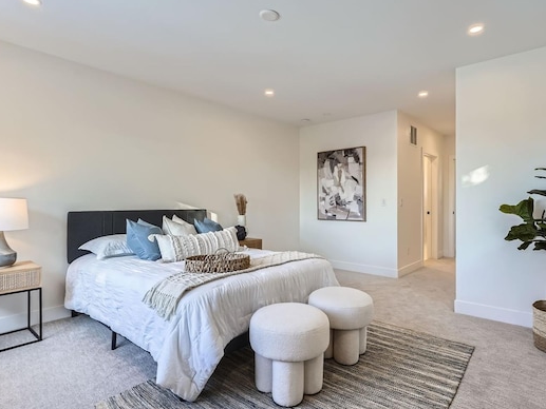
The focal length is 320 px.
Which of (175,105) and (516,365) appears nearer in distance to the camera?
(516,365)

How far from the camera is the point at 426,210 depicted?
20.3ft

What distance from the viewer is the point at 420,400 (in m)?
1.80

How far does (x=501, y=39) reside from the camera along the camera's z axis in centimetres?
268

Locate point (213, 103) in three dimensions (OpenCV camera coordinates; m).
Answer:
(-0.83, -1.43, 4.61)

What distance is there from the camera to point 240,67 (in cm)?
340

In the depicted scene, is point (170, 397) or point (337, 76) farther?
point (337, 76)

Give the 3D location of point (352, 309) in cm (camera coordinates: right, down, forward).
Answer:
(55, 72, 215)

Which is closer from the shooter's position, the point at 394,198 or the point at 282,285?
the point at 282,285

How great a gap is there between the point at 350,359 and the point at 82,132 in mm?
3356

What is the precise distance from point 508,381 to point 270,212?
3985 millimetres

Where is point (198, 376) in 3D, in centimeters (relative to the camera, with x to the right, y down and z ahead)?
(-42, 99, 184)

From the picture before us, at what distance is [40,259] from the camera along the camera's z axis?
319 cm

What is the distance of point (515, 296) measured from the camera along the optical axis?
291 cm

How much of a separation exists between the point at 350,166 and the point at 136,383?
429 centimetres

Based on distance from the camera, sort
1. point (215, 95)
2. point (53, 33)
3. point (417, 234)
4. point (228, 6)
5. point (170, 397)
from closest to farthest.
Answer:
point (170, 397) < point (228, 6) < point (53, 33) < point (215, 95) < point (417, 234)

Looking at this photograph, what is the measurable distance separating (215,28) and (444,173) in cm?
561

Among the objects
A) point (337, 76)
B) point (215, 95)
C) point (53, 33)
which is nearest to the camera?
point (53, 33)

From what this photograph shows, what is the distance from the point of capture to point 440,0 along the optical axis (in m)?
2.19

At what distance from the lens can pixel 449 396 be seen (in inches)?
71.5

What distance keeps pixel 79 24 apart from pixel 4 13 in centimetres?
50

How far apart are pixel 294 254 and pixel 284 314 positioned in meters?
1.12

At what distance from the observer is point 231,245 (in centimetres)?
320
